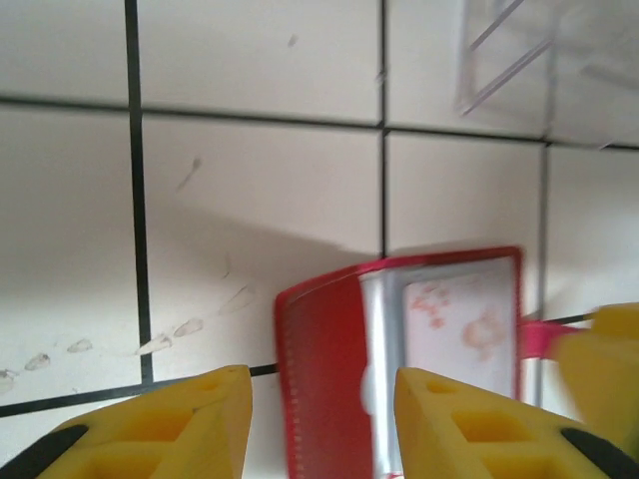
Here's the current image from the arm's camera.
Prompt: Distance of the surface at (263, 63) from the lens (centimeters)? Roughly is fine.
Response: 15 centimeters

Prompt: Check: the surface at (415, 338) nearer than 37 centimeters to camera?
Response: yes

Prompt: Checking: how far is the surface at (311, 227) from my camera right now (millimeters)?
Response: 164 millimeters

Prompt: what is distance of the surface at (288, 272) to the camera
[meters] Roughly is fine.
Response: 0.16 meters

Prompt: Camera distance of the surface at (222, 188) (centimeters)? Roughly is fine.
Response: 15 centimeters

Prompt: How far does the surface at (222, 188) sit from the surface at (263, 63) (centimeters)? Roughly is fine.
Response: 5 centimeters

